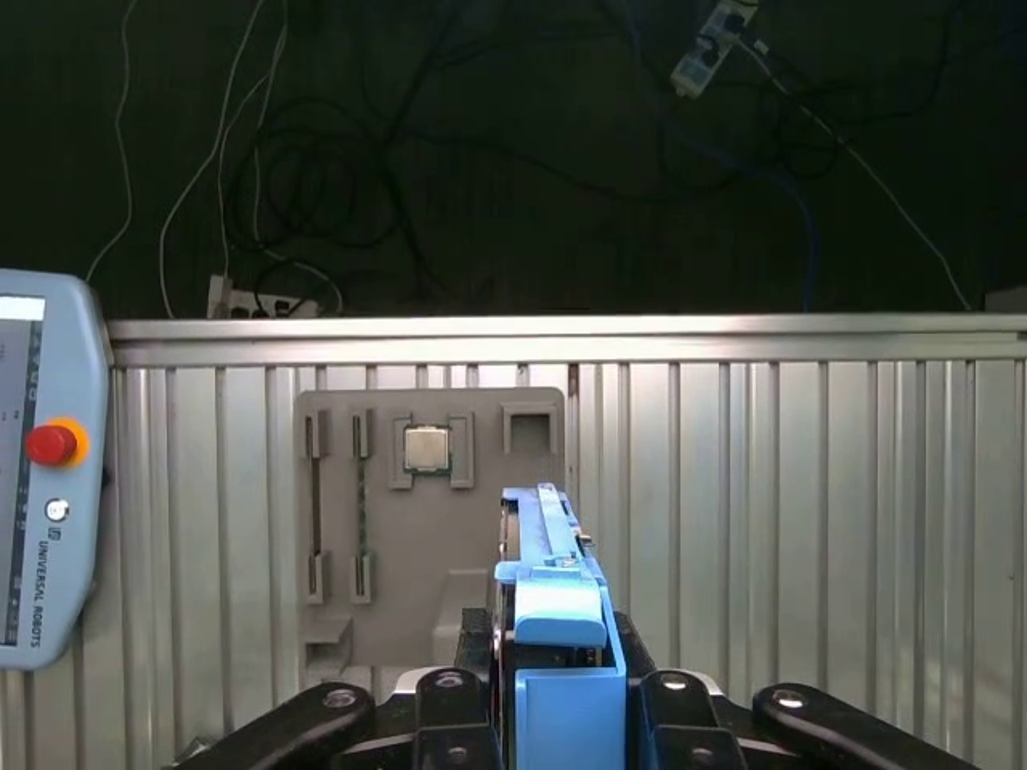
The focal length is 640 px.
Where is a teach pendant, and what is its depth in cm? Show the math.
Pixel: (40, 483)
Edge pixels: (55, 275), (55, 660)
Span in pixels = 660 − 275 = 385 px
True span ≈ 28.8 cm
Depth = focal length × true span ÷ span in pixels = 640 × 28.8 ÷ 385 = 47.9 cm
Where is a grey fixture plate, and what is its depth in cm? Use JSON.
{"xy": [421, 554], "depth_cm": 49.5}
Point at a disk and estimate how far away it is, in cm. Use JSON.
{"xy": [549, 616], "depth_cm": 12.4}
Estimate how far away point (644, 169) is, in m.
1.339
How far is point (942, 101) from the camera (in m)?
1.340
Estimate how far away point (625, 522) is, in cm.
50.9
